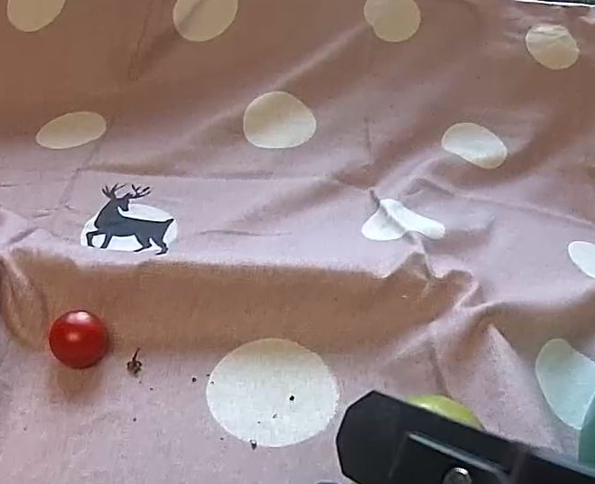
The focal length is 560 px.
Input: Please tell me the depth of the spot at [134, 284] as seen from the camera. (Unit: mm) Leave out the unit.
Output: 289
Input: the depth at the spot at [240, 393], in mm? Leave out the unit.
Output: 267
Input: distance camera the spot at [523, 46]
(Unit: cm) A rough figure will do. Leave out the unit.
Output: 59
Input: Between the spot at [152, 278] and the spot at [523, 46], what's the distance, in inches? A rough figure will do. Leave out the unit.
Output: 20
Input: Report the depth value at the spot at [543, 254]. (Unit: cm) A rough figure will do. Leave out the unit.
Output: 43
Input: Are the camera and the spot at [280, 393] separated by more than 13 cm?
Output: yes
